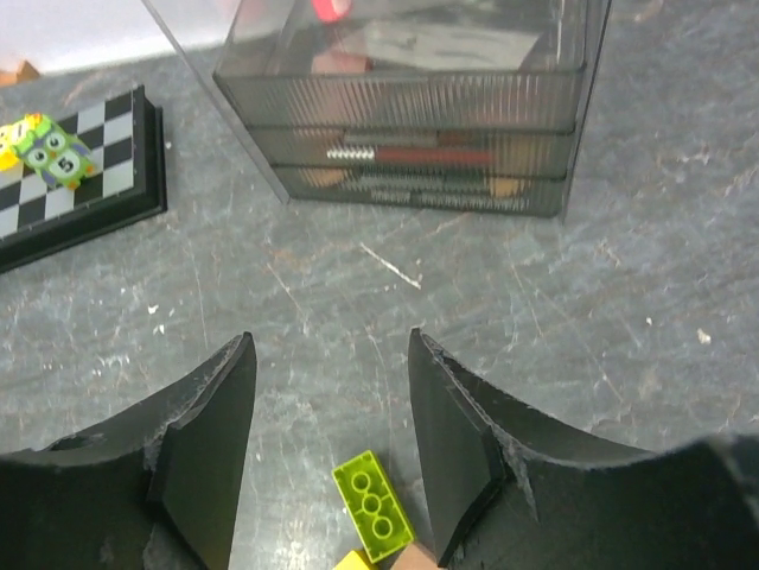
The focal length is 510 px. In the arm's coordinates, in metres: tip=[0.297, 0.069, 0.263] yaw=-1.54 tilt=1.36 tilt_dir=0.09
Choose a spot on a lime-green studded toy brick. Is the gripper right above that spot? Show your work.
Lime-green studded toy brick: pixel (386, 533)
Spot straight below the gripper: (434, 462)
Error right in the picture ≈ -0.033 m
Error up in the picture ≈ -0.045 m
Picture right, in the arm's axes = (cos(yaw), sin(yaw)) = (cos(-1.54), sin(-1.54)) = (0.031, -1.000)
Picture up, in the arm's axes = (-sin(yaw), cos(yaw)) = (1.000, 0.031)
Move = error right * picture right + error up * picture up = -0.033 * (0.031, -1.000) + (-0.045) * (1.000, 0.031) = (-0.046, 0.032) m
Goal = tip + move = (0.297, 0.069) + (-0.046, 0.032) = (0.251, 0.101) m
Length of the move = sqrt((-0.046)^2 + 0.032^2) = 0.056 m
Lined up (within 0.02 m)? 0.056 >= 0.02, so no
